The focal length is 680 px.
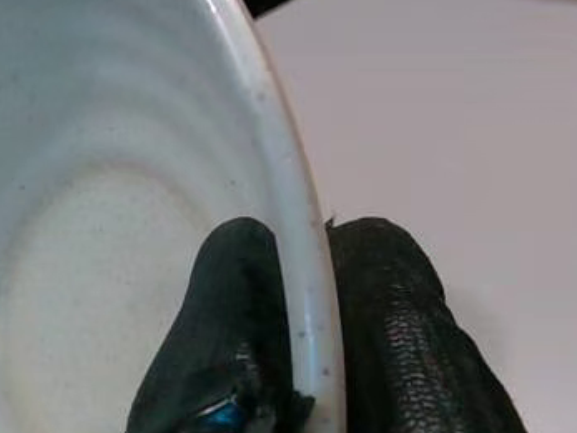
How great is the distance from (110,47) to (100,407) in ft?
0.22

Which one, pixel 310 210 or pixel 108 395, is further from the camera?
pixel 108 395

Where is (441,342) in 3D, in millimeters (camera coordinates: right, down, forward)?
(14, 12, 64)

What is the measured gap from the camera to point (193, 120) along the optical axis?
107 millimetres

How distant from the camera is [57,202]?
132mm

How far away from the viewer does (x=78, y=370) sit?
0.13 m

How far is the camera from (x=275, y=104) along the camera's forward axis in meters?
0.07

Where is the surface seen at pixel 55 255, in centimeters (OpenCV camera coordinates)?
(-4.7, 0.8, 13.3)

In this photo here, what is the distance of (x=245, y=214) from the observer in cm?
9.8

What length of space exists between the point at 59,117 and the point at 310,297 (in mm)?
82

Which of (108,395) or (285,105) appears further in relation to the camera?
(108,395)

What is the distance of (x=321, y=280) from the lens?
6.5 centimetres

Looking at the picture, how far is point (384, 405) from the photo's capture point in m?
0.06

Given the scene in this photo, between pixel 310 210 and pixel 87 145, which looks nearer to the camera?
pixel 310 210

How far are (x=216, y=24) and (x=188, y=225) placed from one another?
0.05 meters

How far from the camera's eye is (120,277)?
4.84 inches

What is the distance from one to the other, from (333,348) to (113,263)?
2.75 inches

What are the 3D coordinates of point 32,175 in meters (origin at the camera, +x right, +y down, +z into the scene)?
(-0.052, -0.008, 0.134)

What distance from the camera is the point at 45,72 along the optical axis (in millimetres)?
122
